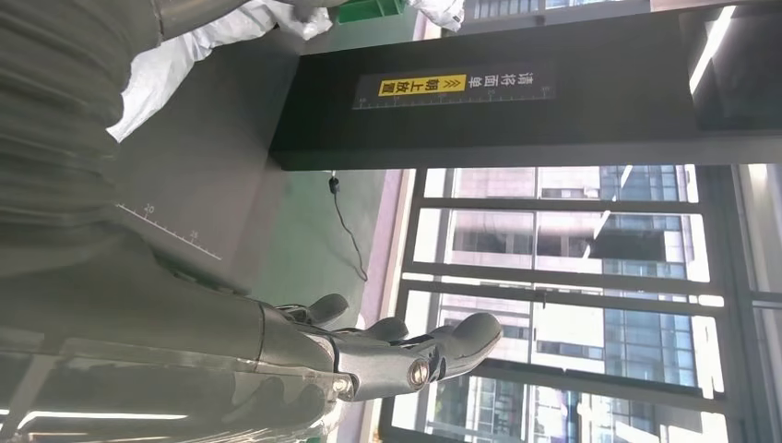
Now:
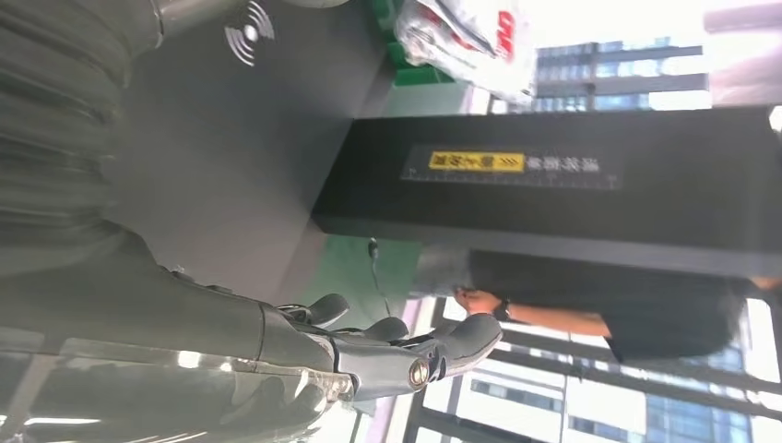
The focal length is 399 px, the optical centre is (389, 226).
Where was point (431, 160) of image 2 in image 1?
[380, 88]
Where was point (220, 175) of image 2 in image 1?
[171, 116]
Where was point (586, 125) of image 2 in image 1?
[520, 41]
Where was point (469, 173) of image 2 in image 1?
[417, 98]
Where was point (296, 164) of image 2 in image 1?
[247, 103]
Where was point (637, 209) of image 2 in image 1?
[569, 113]
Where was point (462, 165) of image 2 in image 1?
[409, 90]
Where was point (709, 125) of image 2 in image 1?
[630, 29]
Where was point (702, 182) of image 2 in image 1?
[624, 83]
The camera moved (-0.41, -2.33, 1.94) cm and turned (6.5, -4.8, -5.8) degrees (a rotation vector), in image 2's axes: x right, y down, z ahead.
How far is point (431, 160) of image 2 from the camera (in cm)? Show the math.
In image 1: (380, 88)
Lens distortion: small
Without the rotation = (380, 88) rotated by (-6.5, 4.8, 5.8) degrees = (425, 138)
Parallax in y = 138 - 160 = -22 px
Pixels from centre = 138 - 226 = -88 px
Depth = (focal length * move down - pixels from centre * move ahead) / parallax = (399 * (-2.33) - (-88) * 1.94) / (-22) = (-929.67 - (-170.72)) / (-22) = -758.95 / (-22) = 34.5 cm
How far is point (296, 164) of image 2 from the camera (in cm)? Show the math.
In image 1: (247, 103)
Lens distortion: small
Without the rotation = (247, 103) rotated by (-6.5, 4.8, 5.8) degrees = (297, 142)
Parallax in y = 142 - 164 = -22 px
Pixels from centre = 142 - 226 = -84 px
Depth = (focal length * move down - pixels from centre * move ahead) / parallax = (399 * (-2.33) - (-84) * 1.94) / (-22) = (-929.67 - (-162.96)) / (-22) = -766.71 / (-22) = 34.9 cm
